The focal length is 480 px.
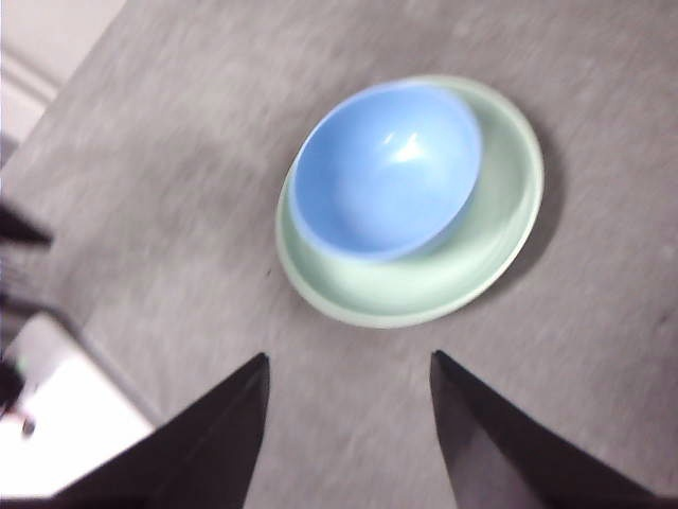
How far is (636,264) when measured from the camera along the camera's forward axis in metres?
0.287

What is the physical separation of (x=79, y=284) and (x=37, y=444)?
156 mm

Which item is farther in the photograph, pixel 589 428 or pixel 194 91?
pixel 194 91

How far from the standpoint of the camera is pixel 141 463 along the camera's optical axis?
74 millimetres

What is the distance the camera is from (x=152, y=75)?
583mm

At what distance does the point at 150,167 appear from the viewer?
520 mm

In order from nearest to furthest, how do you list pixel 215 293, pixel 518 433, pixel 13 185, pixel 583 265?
pixel 518 433 → pixel 583 265 → pixel 215 293 → pixel 13 185

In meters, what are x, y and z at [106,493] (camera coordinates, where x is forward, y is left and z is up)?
(0.067, 0.034, -0.034)

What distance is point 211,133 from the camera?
0.498 metres

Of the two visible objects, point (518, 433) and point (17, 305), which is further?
point (17, 305)

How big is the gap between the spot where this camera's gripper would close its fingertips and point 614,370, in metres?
0.215

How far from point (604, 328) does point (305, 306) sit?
0.680 feet

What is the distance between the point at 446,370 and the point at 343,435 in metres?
0.240

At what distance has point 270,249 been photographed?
412 mm

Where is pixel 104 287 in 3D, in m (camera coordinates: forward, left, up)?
(0.482, 0.244, -0.035)

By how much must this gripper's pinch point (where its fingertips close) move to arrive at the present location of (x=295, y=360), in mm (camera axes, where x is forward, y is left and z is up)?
(241, 41, -52)

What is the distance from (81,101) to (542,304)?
24.51 inches

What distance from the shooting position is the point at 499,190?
1.097ft

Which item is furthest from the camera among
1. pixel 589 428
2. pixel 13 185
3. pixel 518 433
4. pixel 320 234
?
pixel 13 185

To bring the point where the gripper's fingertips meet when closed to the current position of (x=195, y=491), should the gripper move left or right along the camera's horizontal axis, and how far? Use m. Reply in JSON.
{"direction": "left", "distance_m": 0.026}

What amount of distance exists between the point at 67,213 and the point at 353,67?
1.210 feet

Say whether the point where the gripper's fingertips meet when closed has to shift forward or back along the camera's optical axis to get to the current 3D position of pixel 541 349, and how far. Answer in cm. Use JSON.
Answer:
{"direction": "forward", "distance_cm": 16.9}

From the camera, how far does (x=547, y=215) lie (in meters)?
0.321

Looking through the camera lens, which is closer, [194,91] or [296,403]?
[296,403]

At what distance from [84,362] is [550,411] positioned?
40.7cm

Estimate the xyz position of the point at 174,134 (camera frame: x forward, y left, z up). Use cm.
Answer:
(52.3, 18.9, 13.0)

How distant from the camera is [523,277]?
31.2 centimetres
